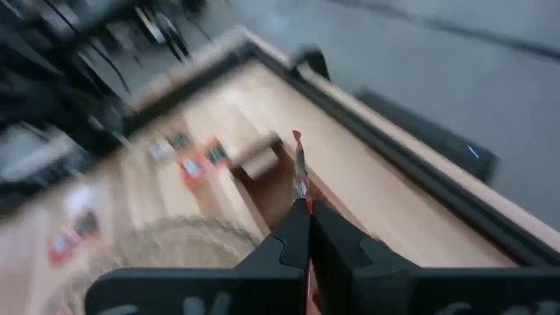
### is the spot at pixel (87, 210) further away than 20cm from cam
Yes.

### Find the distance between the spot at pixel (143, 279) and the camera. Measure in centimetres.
About 3.6cm.

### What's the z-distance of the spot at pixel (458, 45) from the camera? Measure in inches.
About 65.6in.

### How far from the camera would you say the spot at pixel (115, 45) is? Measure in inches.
About 140.8in.

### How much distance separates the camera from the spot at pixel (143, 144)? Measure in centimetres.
About 52.8cm.

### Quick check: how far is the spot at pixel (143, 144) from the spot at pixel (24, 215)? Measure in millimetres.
About 248mm.

